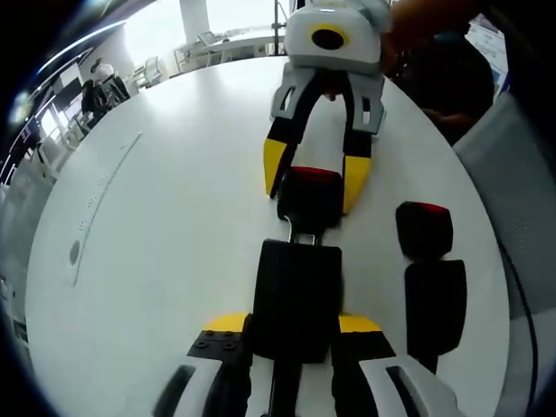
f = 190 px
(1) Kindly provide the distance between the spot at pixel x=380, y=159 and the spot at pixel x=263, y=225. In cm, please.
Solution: 15.3 centimeters
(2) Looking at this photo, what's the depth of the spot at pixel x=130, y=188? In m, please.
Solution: 0.209 meters
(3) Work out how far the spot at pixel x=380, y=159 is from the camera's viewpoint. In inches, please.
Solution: 7.7 inches
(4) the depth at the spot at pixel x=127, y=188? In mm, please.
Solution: 210 millimeters
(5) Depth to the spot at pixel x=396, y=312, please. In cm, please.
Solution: 11.0 centimeters
